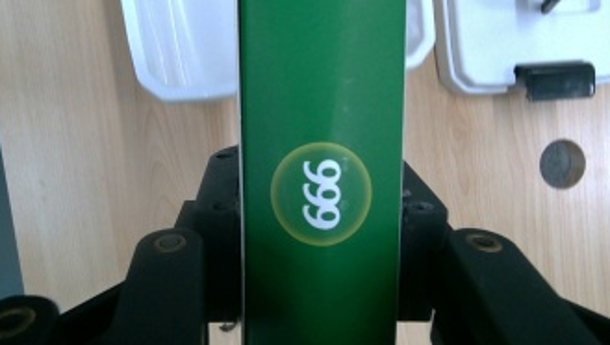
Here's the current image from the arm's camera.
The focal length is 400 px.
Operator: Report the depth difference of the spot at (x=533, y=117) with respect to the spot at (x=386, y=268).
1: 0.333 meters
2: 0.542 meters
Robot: 1
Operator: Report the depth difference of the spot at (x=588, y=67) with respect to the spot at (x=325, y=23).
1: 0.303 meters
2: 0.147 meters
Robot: 1
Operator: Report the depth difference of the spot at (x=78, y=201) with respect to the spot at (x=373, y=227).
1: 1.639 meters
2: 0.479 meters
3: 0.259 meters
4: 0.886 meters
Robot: 3
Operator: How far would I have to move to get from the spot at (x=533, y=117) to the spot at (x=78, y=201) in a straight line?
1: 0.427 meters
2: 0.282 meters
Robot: 1
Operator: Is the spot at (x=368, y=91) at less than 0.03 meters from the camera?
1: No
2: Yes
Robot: 1
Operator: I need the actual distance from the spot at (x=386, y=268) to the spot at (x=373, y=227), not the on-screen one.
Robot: 0.008 meters
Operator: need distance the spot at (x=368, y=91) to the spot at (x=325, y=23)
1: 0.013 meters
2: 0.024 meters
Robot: 1
